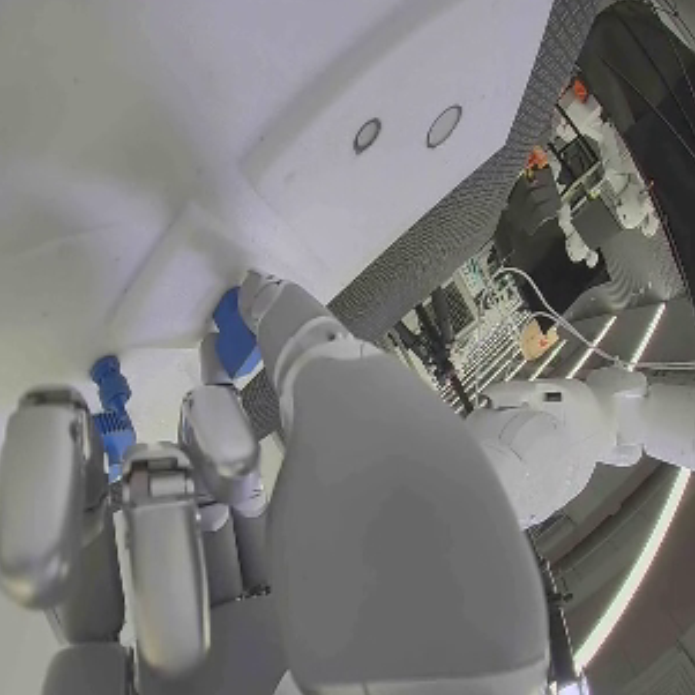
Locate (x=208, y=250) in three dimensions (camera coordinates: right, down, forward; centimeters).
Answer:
(-4.9, -2.9, 10.5)

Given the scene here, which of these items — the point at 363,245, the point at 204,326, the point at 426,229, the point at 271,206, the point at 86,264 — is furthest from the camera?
the point at 426,229

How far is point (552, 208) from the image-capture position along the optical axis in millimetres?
1641

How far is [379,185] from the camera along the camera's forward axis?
0.493 ft

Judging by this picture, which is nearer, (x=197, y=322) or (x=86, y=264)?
(x=86, y=264)

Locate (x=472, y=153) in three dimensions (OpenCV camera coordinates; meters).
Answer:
(0.082, -0.101, 0.188)

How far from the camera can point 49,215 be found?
51 millimetres

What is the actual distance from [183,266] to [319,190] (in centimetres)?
5.8

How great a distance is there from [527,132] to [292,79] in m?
0.275

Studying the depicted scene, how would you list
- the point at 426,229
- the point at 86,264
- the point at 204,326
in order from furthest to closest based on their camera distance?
the point at 426,229 > the point at 204,326 > the point at 86,264

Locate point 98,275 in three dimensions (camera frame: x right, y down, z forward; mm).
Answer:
(-74, -20, 76)

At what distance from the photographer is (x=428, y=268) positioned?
42.1 centimetres

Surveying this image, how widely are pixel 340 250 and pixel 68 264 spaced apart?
0.445 feet

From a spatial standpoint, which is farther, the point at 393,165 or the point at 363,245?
the point at 363,245

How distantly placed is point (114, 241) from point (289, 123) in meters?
0.059

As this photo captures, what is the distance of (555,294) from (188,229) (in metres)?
3.420

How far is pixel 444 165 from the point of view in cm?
17.6

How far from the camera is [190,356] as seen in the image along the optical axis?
0.505ft

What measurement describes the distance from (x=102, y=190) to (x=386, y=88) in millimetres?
92

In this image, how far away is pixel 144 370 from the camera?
131 millimetres

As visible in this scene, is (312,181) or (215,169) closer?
(215,169)

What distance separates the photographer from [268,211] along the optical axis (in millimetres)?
113

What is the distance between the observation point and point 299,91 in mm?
83
